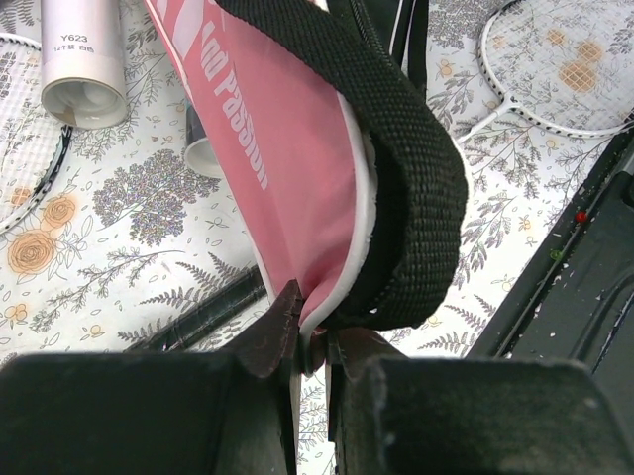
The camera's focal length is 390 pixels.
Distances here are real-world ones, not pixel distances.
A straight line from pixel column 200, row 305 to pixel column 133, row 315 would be 60 mm long.
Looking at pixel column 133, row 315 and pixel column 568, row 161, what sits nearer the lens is pixel column 133, row 315.
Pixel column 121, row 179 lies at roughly 352 mm from the camera.
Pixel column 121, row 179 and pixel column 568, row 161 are 427 mm apart.
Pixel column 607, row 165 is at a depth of 377 mm.
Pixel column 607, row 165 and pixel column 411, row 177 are 405 mm apart.
